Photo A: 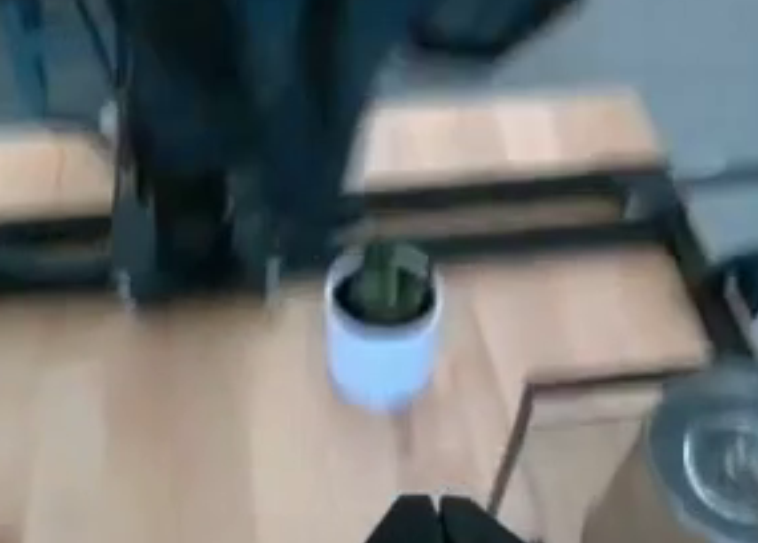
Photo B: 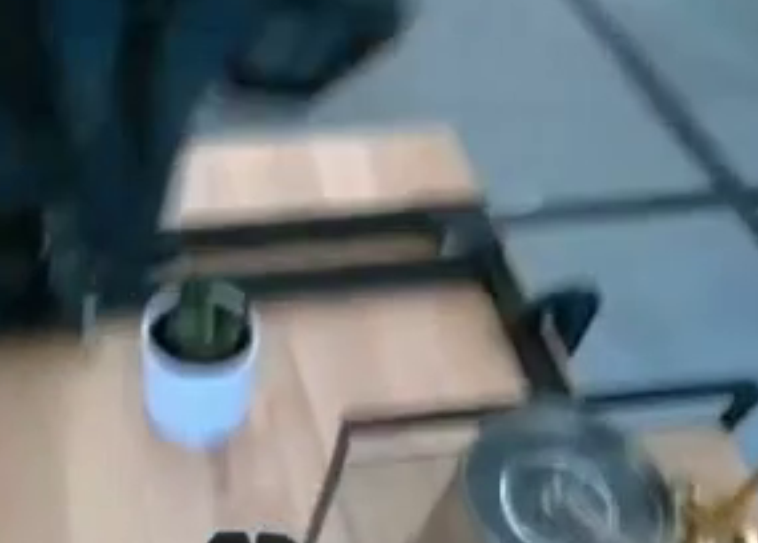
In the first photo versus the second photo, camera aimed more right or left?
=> Left
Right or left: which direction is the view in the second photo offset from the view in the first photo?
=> Right
